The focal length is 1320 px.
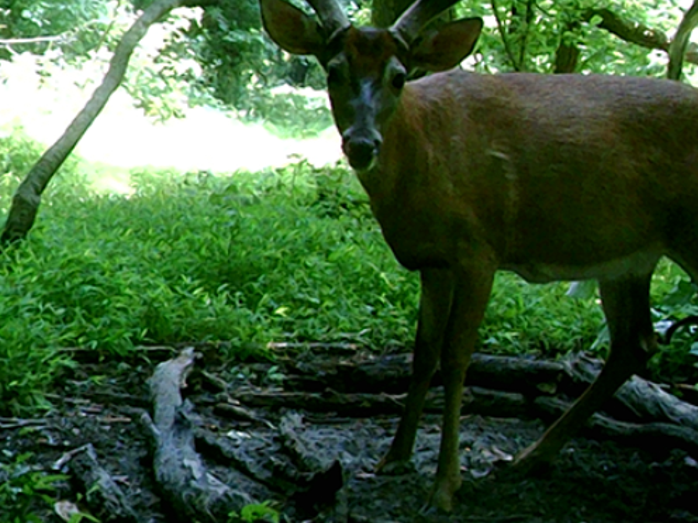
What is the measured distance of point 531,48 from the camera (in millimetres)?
7249

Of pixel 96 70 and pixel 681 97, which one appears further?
pixel 96 70

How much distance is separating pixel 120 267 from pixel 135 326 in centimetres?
61

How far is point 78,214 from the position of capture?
23.4 ft

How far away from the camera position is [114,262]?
231 inches

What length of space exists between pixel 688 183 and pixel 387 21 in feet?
12.5

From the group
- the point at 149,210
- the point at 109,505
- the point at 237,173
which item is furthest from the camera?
the point at 237,173

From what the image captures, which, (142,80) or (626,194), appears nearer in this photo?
(626,194)

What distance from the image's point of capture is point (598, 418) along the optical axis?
15.4 ft

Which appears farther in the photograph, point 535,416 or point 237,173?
point 237,173

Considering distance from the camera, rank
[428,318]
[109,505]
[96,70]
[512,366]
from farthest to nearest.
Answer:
[96,70], [512,366], [428,318], [109,505]

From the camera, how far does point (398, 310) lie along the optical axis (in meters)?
5.80

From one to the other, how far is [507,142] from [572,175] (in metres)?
0.23

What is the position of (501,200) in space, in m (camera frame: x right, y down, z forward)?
(0.49, -0.20, 4.25)

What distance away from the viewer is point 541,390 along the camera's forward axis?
16.2ft

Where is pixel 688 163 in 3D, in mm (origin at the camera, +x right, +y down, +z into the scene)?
(1092, -316, 4263)

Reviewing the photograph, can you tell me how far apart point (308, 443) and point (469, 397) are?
0.79 meters

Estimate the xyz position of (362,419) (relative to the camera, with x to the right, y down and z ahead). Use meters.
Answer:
(0.05, 0.57, 4.82)

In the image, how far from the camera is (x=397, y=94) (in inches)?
155

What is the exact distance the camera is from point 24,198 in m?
6.09

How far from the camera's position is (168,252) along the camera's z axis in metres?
6.26

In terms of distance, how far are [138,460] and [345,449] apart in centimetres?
72

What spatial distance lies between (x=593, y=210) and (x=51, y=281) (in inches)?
93.1
